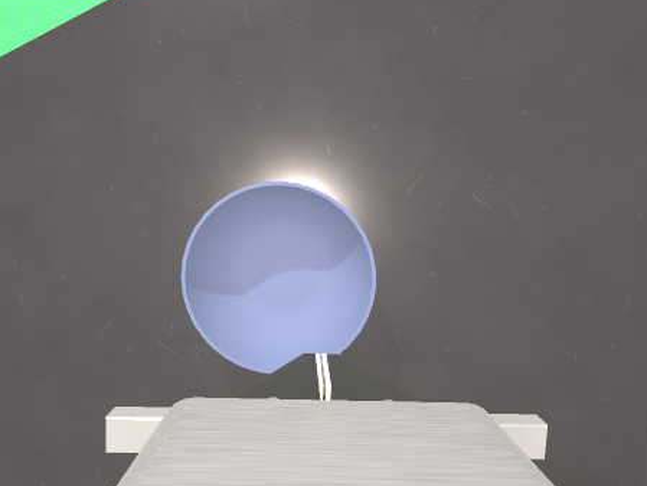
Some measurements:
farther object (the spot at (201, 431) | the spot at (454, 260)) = spot at (454, 260)
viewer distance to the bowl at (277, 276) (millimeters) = 296
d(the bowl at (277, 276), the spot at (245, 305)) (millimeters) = 38
